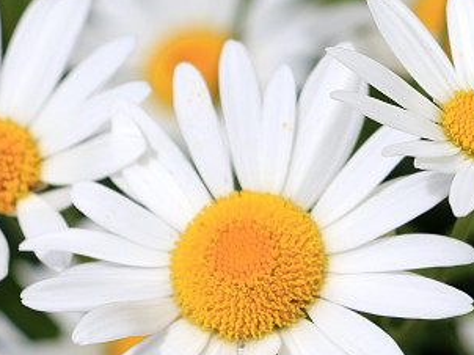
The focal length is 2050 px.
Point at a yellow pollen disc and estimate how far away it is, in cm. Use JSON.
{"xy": [247, 266], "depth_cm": 29.6}
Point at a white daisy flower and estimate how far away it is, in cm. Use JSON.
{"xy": [251, 261], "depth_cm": 29.7}
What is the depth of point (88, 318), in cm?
28.7
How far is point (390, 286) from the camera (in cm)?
29.7
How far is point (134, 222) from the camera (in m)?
0.30
